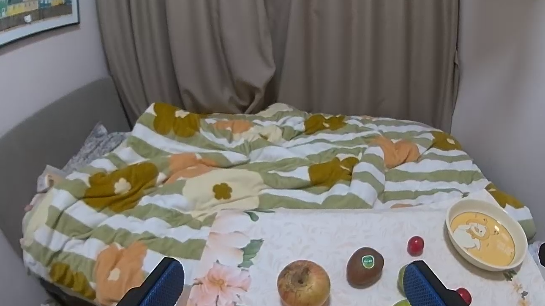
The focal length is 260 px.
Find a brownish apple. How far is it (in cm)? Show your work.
Location: (304, 285)
Opposite edges: (278, 293), (329, 279)
Apparent size = sqrt((329 - 278)^2 + (293 - 279)^2) = 53 px
Real size: about 6.9 cm
Depth = focal length * real size / apparent size = 260 * 6.9 / 53 = 33.8 cm
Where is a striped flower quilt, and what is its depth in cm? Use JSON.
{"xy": [254, 177], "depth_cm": 88.4}
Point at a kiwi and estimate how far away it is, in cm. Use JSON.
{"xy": [365, 266], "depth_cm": 35.7}
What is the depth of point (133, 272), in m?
0.59
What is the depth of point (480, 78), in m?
1.02
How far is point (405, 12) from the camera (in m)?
1.13
